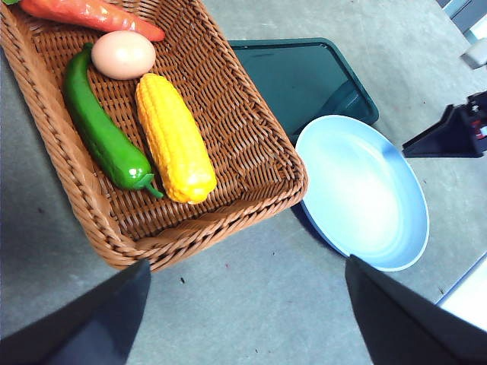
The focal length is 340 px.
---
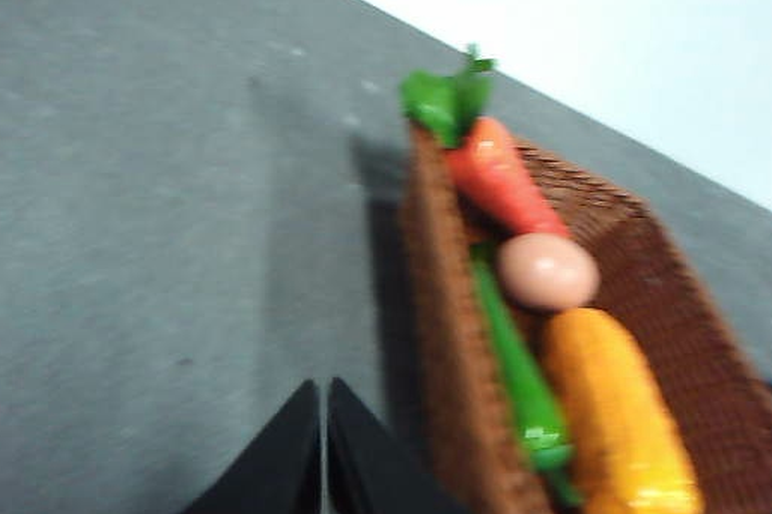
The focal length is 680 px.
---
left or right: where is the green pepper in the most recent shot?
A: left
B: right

B

